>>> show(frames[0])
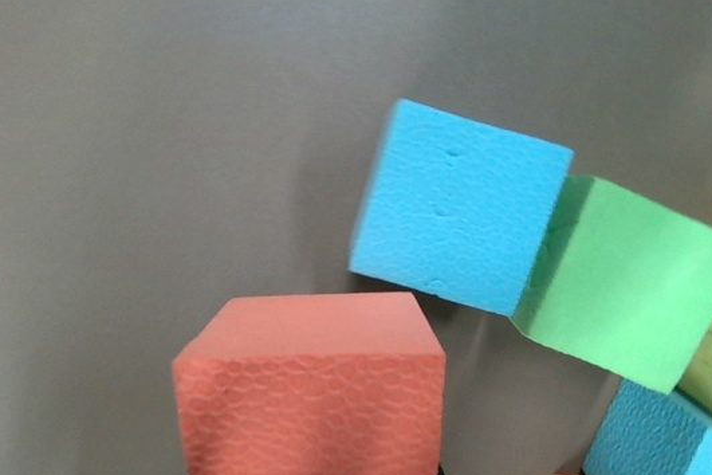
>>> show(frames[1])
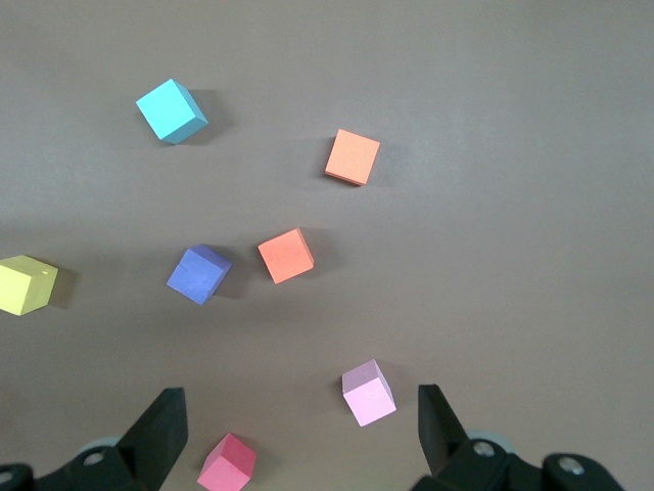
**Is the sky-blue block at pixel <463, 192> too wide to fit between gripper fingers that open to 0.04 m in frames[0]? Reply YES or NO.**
YES.

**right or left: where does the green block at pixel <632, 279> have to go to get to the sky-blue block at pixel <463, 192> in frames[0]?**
Left.

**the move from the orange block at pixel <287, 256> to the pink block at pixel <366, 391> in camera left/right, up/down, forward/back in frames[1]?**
Right 0.112 m / down 0.199 m / forward 0.025 m.

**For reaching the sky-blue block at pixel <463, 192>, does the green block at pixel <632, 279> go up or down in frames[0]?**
Up.

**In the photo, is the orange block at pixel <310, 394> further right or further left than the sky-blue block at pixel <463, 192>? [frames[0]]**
Left.

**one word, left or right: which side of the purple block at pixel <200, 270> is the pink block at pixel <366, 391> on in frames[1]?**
Right.

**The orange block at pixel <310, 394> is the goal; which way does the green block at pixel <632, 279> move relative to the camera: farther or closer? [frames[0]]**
Closer.

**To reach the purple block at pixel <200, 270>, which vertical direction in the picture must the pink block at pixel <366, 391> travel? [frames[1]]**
Up.

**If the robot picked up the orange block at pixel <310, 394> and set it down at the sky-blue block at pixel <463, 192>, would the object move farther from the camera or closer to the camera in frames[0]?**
Farther.

